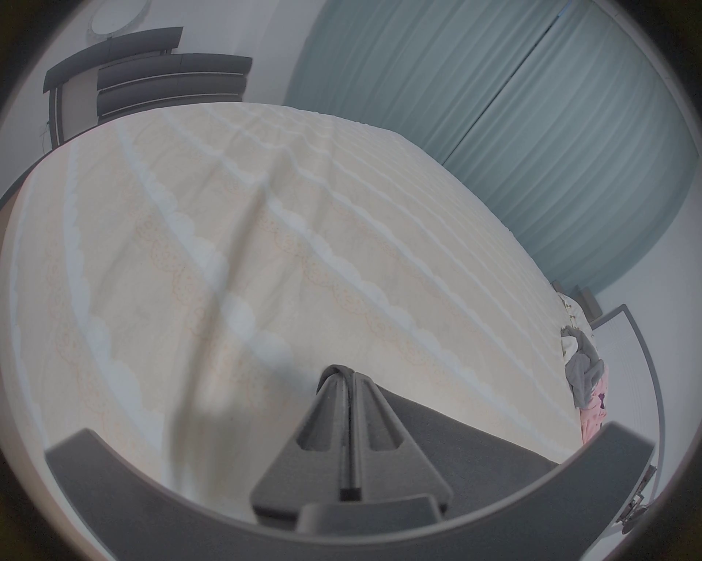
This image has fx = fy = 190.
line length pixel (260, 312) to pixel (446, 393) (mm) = 142
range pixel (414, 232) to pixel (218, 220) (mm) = 211
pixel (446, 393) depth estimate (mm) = 121
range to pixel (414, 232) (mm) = 232
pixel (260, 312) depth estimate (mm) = 98
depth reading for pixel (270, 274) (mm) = 113
